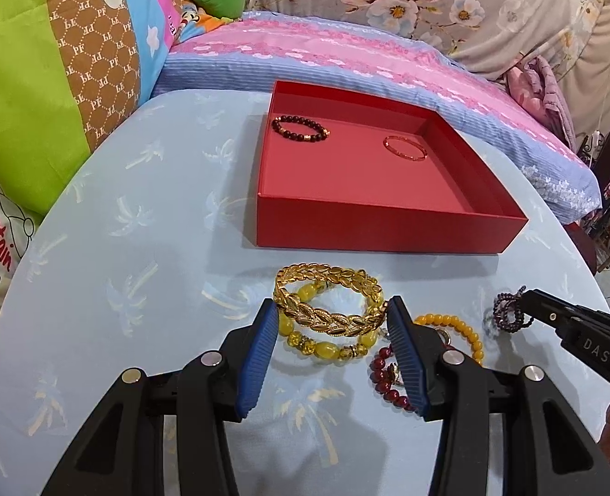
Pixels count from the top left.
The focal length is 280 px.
Query: Out of the point at (291, 1) and the red tray at (390, 235), which one is the farther away?
Result: the point at (291, 1)
Query: depth from camera for the point at (427, 359)
Result: 3.0 in
Query: How far is the point at (381, 211) from where the picture was taken?
Result: 7.1 in
Query: From the camera, how far is the point at (119, 93)?
Result: 10.9 in
Query: How much further from the camera does the point at (134, 39) appear to be than the point at (347, 297)?
Result: 2.9 in
Query: Distance of the point at (492, 50) from the lens?
Result: 32.7 in
Query: Judging from the image, how far is the red tray at (390, 235) from the point at (381, 211)?
Result: 1.1 in
